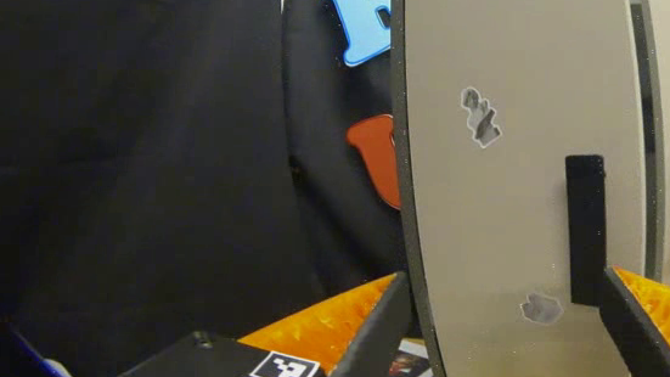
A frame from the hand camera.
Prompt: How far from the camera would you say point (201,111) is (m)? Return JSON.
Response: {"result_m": 0.841}

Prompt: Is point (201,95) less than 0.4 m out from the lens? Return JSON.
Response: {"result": false}

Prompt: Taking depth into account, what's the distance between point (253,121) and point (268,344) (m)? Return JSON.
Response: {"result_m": 0.892}

